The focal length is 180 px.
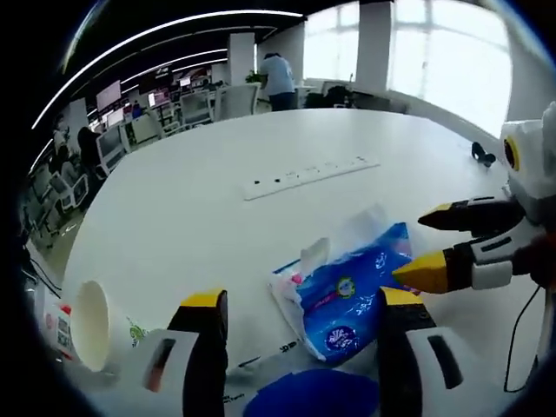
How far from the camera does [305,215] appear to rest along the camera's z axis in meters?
0.242

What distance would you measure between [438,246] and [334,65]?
380.2 cm

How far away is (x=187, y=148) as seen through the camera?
449 millimetres

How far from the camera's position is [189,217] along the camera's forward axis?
236mm

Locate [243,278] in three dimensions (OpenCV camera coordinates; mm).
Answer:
(-52, 65, 172)

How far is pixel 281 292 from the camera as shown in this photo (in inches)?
6.35

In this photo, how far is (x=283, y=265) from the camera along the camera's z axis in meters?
0.185

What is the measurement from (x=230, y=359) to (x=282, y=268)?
0.341 ft

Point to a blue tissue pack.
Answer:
(346, 291)

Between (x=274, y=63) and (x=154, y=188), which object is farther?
(x=274, y=63)

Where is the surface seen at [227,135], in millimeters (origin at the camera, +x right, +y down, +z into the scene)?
(-210, -240, 503)

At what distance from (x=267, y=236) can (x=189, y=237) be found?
0.103m

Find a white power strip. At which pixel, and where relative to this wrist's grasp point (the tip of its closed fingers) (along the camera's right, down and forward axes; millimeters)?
[308,174], offset (26, -121, 196)

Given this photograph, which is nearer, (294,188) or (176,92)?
(294,188)

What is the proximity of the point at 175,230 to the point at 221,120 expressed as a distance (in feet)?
4.831

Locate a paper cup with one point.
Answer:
(91,323)

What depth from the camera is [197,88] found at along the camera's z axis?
13.219ft

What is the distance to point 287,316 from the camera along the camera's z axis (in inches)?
5.50

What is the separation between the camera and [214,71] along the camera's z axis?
3874mm

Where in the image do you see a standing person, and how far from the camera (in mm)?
(278, 74), 2136 mm

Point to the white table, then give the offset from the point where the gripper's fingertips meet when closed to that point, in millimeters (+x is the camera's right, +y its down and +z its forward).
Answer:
(200, 208), offset (-141, -58, 126)

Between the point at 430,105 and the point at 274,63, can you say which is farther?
the point at 274,63
